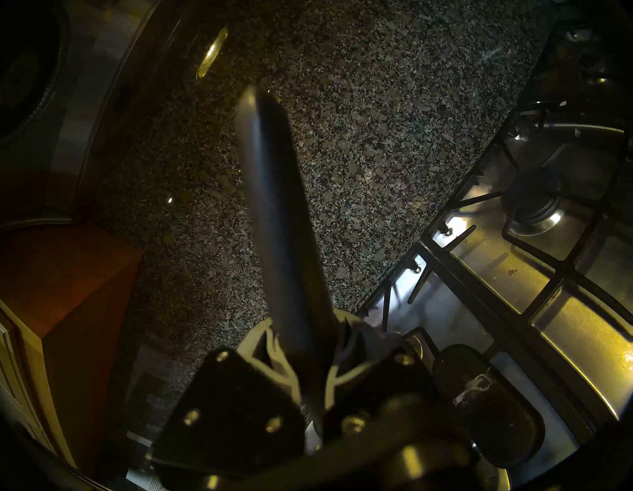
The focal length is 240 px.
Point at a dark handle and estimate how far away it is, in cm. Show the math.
Pixel: (297, 297)
Opposite edges: (260, 262), (317, 248)
Size in pixels = sqrt((317 - 260)^2 + (262 - 248)^2) = 59 px
Physical size ≈ 2.1 cm
Distance from the camera = focal length * physical size / size in pixels = 240 * 2.1 / 59 = 8.5 cm
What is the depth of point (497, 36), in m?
0.343
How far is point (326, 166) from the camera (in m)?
0.430
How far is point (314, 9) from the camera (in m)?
0.332
